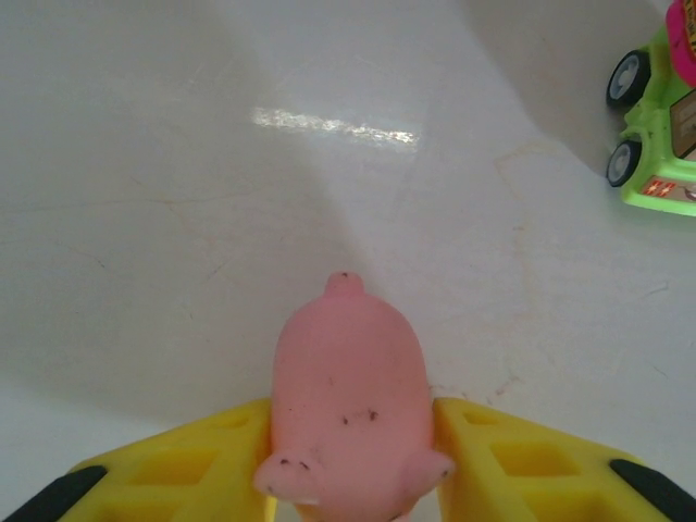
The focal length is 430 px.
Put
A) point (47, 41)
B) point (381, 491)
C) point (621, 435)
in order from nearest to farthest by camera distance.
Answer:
point (381, 491)
point (621, 435)
point (47, 41)

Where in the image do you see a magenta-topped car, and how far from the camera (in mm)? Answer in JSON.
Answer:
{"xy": [657, 120], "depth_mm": 94}

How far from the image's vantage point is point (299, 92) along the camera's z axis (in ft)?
0.374

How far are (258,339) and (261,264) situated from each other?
0.70 inches

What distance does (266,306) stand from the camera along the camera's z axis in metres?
0.101

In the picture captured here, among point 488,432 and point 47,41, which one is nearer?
point 488,432

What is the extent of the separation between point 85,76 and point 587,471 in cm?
14.5

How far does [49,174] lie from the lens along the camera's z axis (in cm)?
11.0

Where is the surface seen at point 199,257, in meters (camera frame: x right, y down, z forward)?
(-0.036, -0.001, 0.104)

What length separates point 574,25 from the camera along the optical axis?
4.63 inches

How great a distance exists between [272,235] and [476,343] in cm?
5.5

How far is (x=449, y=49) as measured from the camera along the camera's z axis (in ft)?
0.382

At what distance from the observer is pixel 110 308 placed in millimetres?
102

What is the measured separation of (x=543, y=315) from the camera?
10.0cm

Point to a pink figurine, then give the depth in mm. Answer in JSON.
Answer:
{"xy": [346, 392], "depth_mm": 75}

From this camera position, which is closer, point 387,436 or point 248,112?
point 387,436

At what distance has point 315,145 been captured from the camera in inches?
4.35

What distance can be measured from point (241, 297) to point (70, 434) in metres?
0.049

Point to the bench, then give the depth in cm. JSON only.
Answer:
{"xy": [162, 164], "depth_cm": 11.0}

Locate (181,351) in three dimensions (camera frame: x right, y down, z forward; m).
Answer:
(-0.039, 0.021, 0.099)
